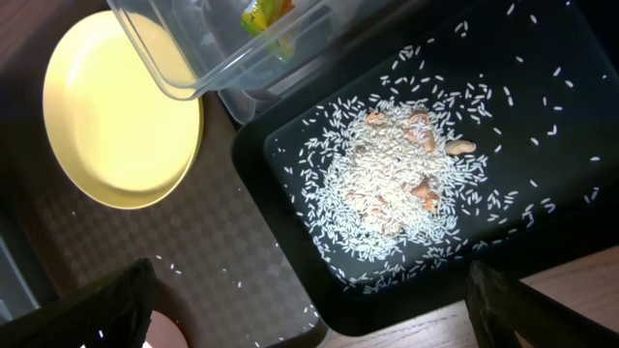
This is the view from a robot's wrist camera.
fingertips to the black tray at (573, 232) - 22.0 cm
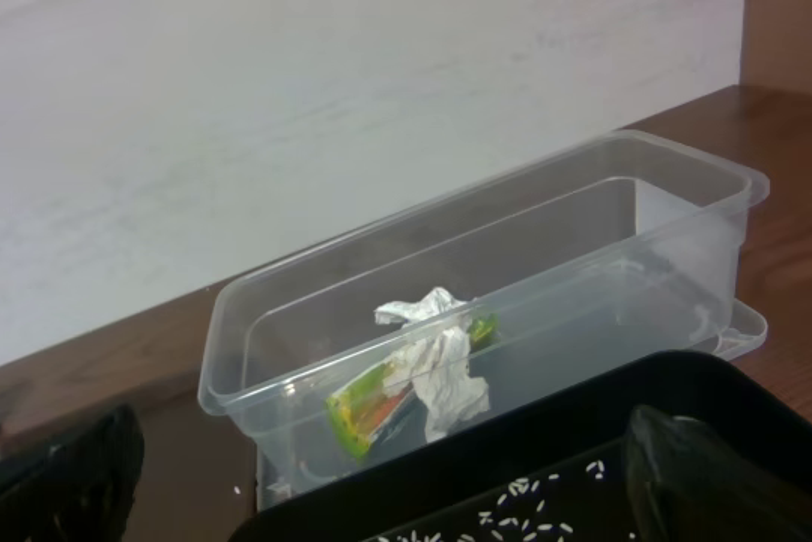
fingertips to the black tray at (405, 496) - 18.5 cm
